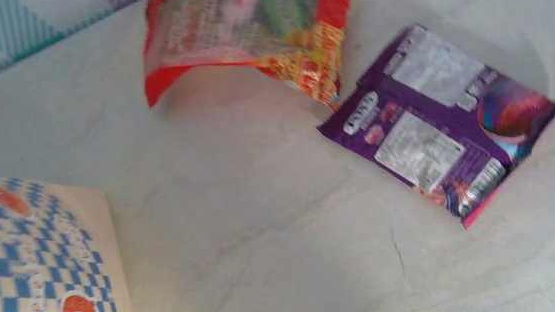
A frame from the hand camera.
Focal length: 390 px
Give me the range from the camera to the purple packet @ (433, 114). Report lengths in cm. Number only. 33.4
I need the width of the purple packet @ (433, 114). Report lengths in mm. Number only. 158
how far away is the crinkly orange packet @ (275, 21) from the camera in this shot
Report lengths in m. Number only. 0.359
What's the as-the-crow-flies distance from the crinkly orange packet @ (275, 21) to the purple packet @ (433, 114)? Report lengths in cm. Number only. 16.5
